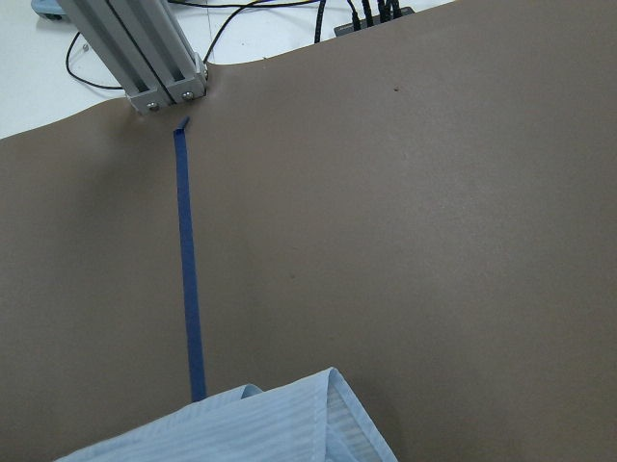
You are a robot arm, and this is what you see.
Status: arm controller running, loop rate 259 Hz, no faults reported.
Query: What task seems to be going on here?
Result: Possibly handling or folding cloth
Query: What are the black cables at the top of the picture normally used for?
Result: They are normally used to carry power or data to electrical equipment.
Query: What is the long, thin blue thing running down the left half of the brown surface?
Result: A strip of blue tape
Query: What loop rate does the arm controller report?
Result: The arm controller reports a loop rate of 259 Hz.
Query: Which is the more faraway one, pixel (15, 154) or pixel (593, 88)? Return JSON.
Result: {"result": "pixel (15, 154)"}
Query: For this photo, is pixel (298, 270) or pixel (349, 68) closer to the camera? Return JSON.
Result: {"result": "pixel (298, 270)"}
